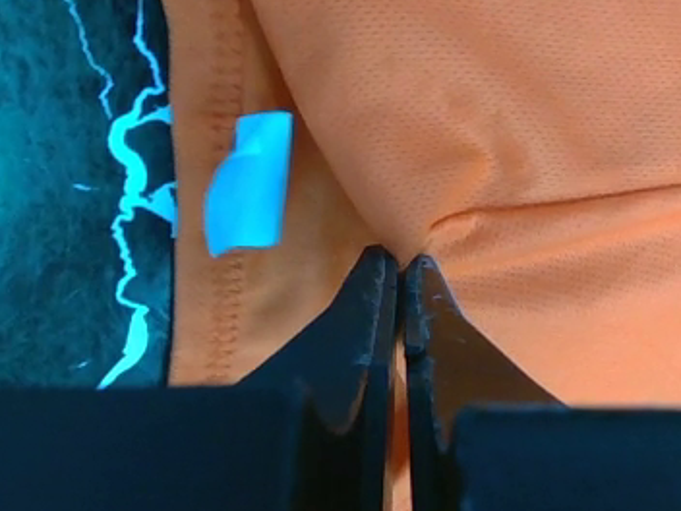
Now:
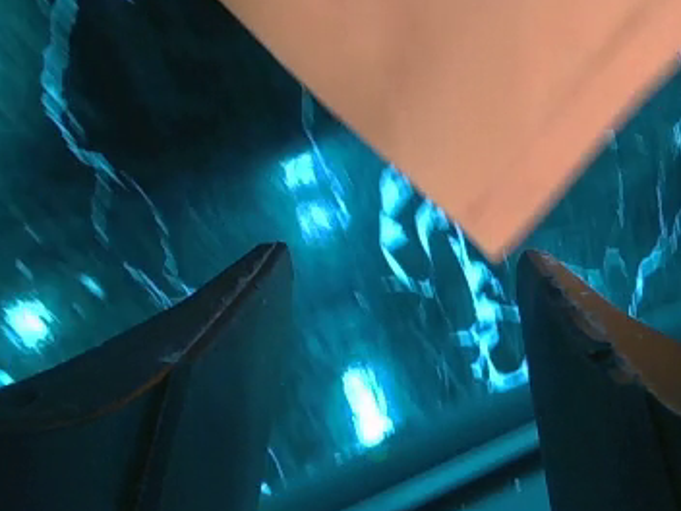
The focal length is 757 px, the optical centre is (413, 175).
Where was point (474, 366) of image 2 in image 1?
out of view
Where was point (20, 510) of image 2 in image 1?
on the gripper
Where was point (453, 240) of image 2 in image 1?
out of view
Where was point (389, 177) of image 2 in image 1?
out of view
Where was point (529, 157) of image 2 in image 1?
out of view
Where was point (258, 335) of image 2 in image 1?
on the gripper
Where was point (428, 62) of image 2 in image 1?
out of view
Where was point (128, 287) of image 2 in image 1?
out of view
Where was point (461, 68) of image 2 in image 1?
out of view
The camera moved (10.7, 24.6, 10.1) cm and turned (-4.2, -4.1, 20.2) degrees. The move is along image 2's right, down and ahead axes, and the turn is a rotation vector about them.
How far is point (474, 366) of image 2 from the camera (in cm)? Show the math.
In image 1: out of view, so can't triangulate
Depth ≈ 23.2 cm
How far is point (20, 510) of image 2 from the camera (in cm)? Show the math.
In image 1: it moves with the camera, so can't triangulate
Depth ≈ 5.4 cm
